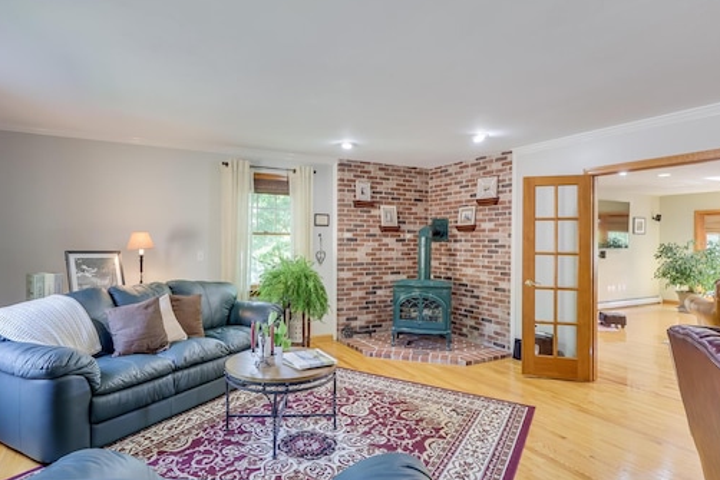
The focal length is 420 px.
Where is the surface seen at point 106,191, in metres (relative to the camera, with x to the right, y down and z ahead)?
(-2.64, -0.51, 4.18)

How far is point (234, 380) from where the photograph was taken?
2.55 metres

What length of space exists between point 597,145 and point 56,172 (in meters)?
5.24

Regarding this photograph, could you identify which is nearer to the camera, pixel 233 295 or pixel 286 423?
pixel 286 423

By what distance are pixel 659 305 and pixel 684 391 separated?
8254 millimetres

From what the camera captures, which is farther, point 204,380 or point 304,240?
point 304,240

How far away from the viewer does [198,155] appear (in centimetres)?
467

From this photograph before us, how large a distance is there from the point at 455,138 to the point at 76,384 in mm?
3759

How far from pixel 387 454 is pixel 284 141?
12.0ft

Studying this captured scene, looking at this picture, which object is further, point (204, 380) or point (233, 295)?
point (233, 295)

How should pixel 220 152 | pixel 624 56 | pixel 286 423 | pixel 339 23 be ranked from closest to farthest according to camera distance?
pixel 339 23 < pixel 624 56 < pixel 286 423 < pixel 220 152

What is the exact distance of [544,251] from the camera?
4407 mm

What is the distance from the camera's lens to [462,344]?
523 cm

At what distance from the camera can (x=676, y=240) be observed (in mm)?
8756

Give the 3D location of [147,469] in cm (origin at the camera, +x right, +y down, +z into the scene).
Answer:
(-68, 73, 129)

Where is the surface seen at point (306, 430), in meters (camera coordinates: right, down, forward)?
(-0.37, 1.29, 2.83)

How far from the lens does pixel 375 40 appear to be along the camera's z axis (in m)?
2.19

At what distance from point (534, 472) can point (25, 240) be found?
459 cm

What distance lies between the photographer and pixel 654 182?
7.18 metres

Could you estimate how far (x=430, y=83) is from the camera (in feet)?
9.20

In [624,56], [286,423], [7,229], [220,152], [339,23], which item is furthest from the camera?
[220,152]

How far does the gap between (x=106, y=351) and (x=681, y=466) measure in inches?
154

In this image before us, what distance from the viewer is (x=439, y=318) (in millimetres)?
5191
